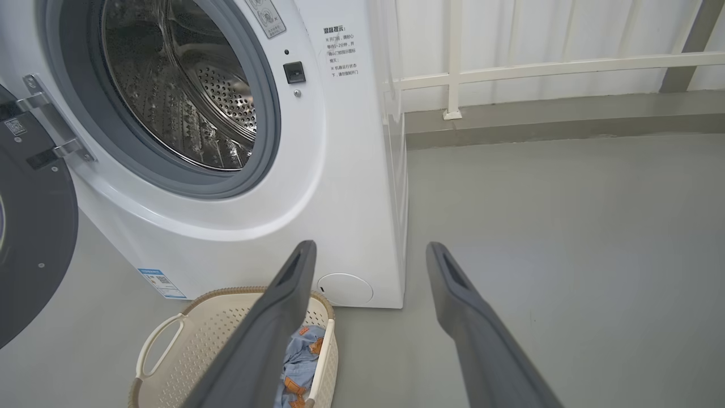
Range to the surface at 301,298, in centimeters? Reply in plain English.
From the lens, the surface at 301,298 is about 8.0cm away.
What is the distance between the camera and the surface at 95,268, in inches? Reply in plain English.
The camera sees the surface at 95,268 at a depth of 32.0in.
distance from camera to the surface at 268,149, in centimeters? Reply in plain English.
The camera sees the surface at 268,149 at a depth of 37.0cm.
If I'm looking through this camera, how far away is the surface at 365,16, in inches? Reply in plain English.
Measured from the camera, the surface at 365,16 is 10.1in away.
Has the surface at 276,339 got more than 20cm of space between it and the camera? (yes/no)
No.
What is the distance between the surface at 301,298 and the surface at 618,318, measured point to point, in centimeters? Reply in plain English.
Going straight from the surface at 301,298 to the surface at 618,318 covers 61.3cm.
